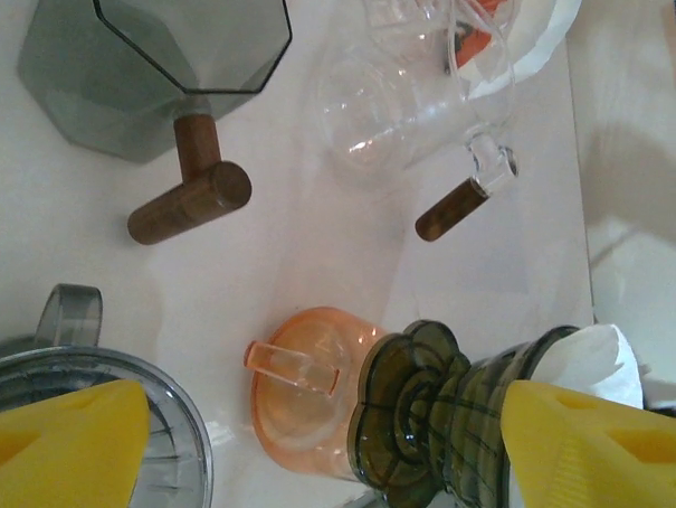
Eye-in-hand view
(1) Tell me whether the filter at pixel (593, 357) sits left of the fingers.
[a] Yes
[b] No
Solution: [b]
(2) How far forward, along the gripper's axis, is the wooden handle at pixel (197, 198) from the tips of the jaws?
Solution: 3in.
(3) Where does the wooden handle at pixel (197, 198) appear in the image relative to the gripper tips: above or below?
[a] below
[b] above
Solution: [b]
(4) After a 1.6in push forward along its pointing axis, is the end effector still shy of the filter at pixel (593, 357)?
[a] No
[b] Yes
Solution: [b]
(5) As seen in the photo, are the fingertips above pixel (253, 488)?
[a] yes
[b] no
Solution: [a]
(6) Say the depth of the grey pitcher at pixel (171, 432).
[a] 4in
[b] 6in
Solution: [b]
